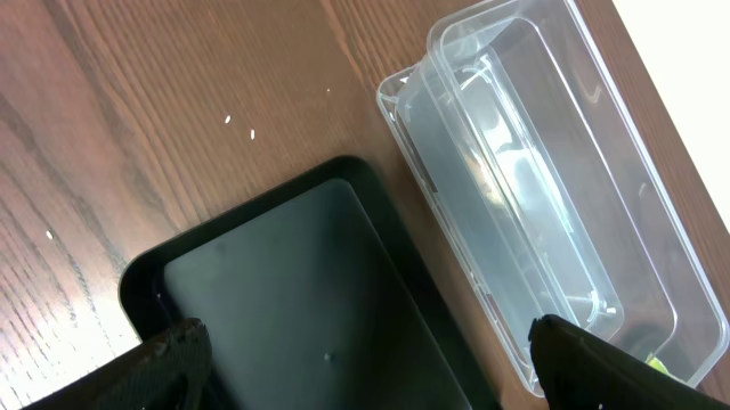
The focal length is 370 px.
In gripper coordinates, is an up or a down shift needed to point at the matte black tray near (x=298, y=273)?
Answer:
Down.
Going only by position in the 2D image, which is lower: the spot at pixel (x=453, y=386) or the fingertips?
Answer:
The spot at pixel (x=453, y=386).
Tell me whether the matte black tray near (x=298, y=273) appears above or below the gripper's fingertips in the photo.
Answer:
Above.
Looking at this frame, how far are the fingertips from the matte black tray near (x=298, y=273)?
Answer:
About 0.205 metres.
